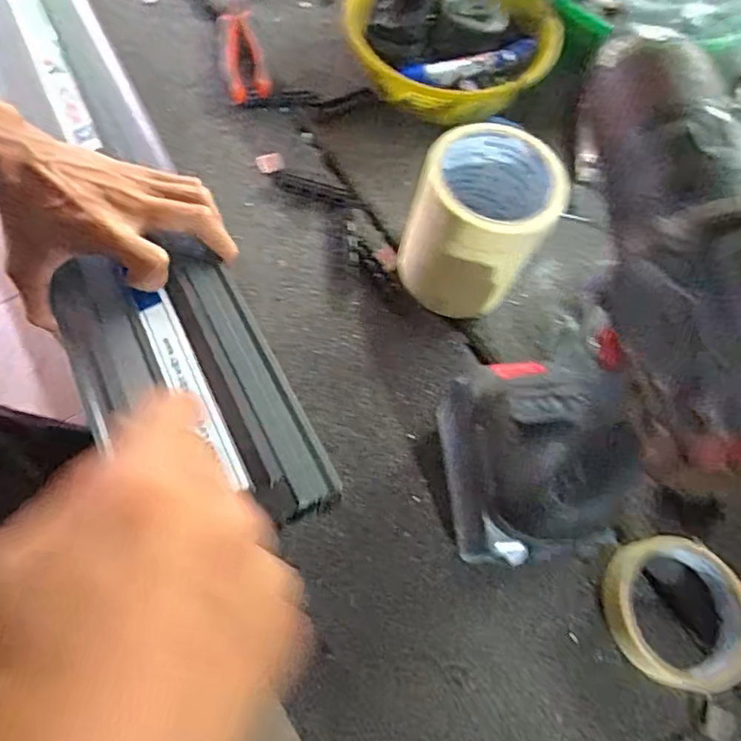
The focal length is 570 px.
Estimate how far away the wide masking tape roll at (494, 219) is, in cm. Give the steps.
Edge pixels: (529, 133), (416, 302)
True size ≈ 15.7 cm
Size in pixels = sqrt((529 - 416)^2 + (302 - 133)^2) = 203 px
Distance from the camera = focal length * true size / size in pixels = 570 * 15.7 / 203 = 44.1 cm
